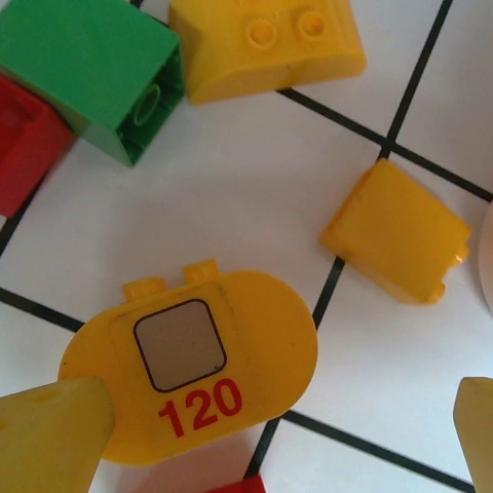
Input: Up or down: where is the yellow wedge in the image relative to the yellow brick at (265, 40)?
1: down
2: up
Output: 1
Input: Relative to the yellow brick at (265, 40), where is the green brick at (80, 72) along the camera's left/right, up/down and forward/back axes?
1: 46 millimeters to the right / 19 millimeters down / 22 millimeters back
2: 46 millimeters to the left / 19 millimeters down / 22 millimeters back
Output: 2
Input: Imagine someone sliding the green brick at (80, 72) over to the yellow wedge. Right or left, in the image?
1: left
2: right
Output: 2
